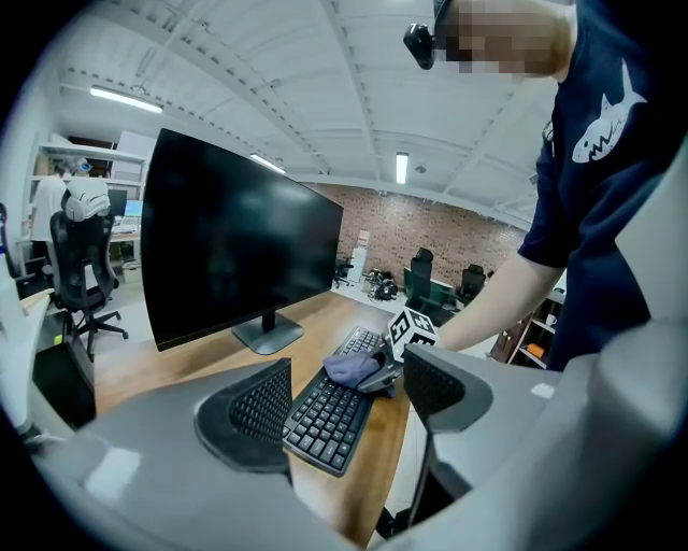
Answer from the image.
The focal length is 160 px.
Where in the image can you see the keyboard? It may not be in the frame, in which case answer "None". <329, 415>
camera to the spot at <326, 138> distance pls about 2.67 m
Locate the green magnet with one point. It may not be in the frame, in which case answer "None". None
